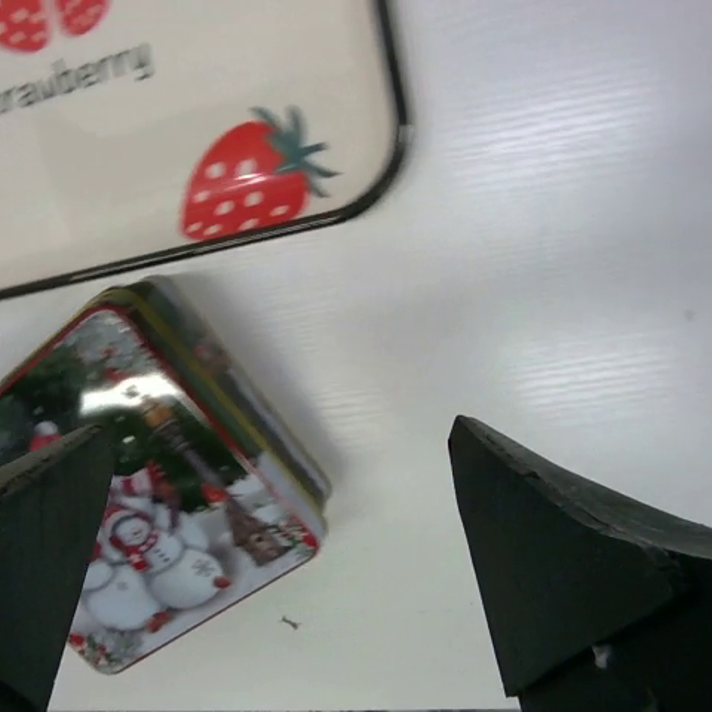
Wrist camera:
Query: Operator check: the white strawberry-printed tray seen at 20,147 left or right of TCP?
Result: Left.
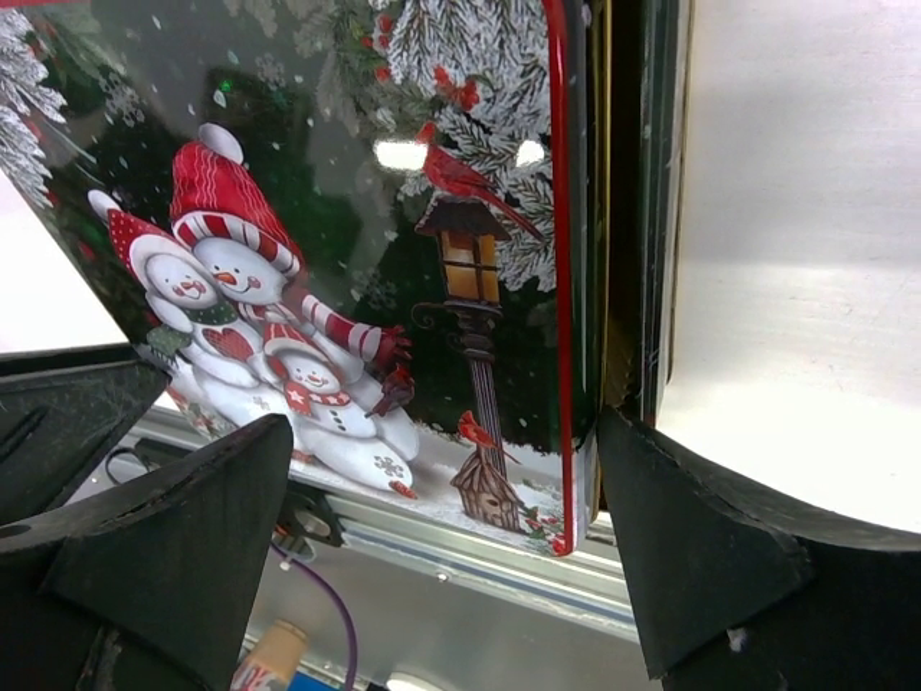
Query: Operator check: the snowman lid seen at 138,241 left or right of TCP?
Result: Left.
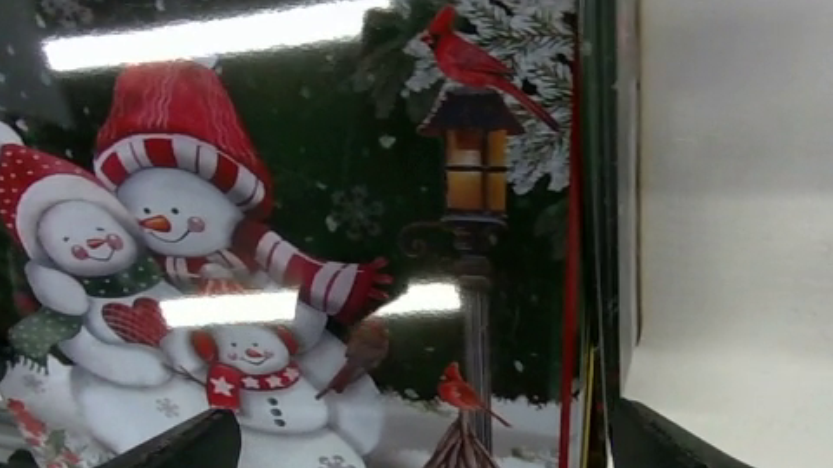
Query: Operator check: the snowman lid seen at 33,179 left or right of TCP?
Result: Left.
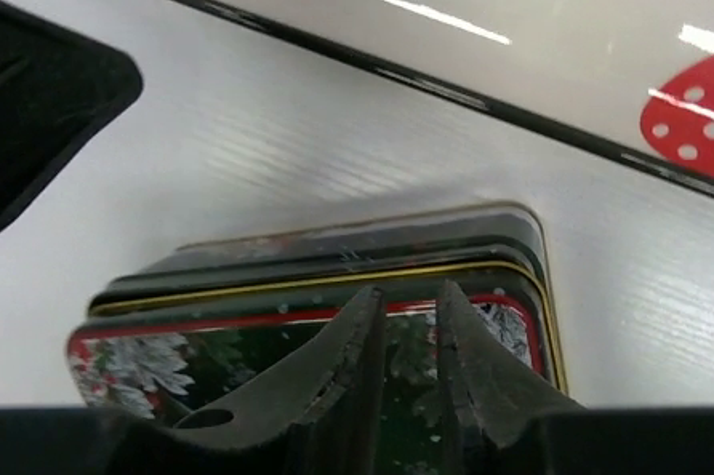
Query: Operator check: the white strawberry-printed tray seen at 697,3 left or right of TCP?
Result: Right.
